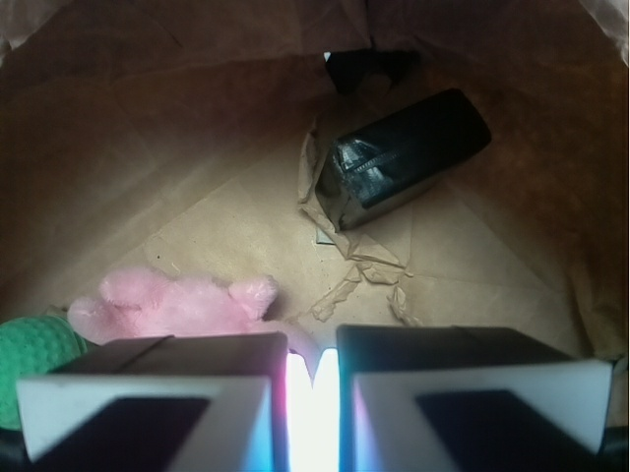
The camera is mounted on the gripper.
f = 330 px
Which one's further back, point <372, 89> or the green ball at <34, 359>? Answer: That would be point <372, 89>.
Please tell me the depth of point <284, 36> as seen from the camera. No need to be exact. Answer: The camera is 9 cm from point <284, 36>.
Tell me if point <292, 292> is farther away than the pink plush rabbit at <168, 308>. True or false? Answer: True.
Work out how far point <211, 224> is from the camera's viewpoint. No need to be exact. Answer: Around 14 cm.
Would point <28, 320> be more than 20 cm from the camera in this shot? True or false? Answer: False.
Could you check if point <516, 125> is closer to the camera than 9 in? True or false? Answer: True.
